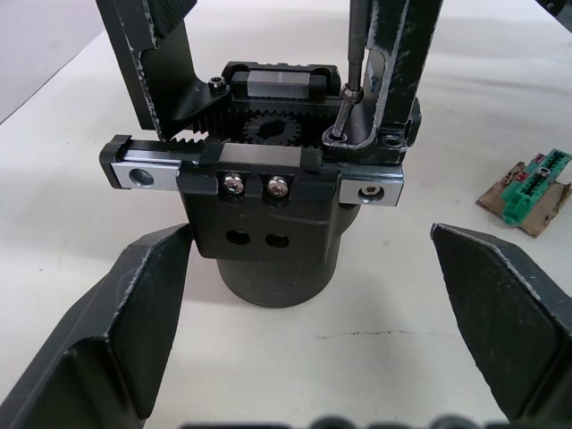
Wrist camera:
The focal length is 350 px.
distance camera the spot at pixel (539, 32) Somewhere near 27.2 cm.
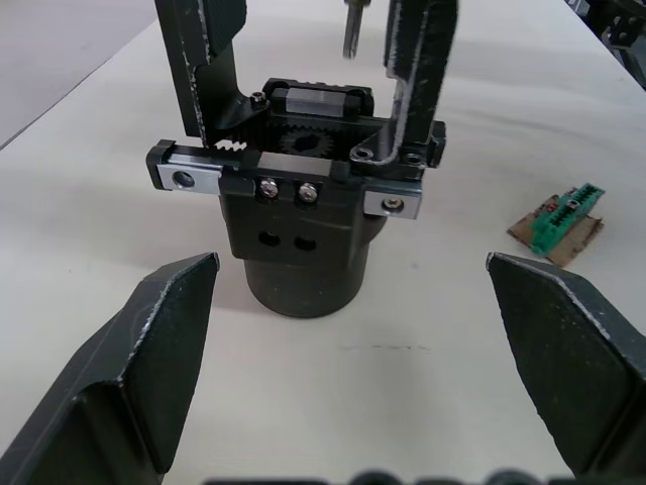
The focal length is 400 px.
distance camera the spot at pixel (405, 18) Somewhere near 7.8 cm.
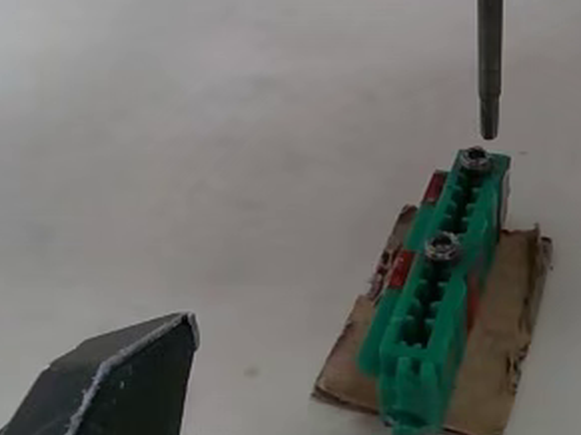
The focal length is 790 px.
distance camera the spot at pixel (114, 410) Somewhere near 7.5 cm.
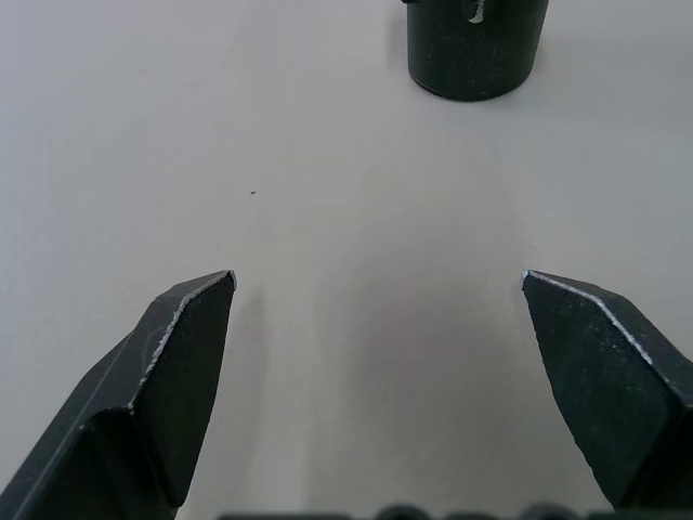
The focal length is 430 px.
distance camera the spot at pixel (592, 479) Somewhere near 8.4 cm.
